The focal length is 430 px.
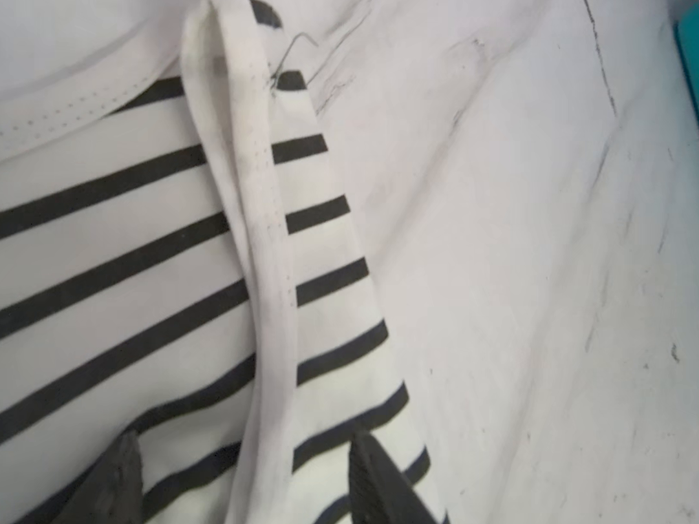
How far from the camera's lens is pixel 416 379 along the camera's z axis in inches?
6.19

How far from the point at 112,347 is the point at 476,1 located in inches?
7.89

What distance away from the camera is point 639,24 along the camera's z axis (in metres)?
0.32

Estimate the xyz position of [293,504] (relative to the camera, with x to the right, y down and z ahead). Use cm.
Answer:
(-1.6, 5.9, 12.0)

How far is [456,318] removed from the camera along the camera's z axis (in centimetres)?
17.3

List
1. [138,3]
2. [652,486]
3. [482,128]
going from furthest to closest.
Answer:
[652,486], [482,128], [138,3]

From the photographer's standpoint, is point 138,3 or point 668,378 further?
point 668,378

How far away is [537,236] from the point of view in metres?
0.21

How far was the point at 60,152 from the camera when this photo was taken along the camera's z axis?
86 mm

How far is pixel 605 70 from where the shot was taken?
0.28 metres

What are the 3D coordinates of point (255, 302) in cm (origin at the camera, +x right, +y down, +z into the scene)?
(-2.6, 1.0, 11.4)

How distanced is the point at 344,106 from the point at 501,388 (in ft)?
0.38

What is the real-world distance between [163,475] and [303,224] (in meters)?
0.07

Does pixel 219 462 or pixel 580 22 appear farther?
pixel 580 22

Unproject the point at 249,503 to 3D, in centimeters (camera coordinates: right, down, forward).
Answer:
(-2.5, 5.4, 10.9)

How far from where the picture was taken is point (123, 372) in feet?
0.31

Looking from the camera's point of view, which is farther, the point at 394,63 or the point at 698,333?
the point at 698,333

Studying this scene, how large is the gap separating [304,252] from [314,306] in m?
0.01

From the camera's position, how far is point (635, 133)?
29.6 centimetres

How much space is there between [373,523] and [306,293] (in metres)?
0.06

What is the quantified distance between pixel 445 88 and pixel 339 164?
6.8 centimetres

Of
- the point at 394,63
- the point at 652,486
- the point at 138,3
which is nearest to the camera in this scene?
the point at 138,3

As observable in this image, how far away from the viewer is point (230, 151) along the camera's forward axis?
0.11 metres
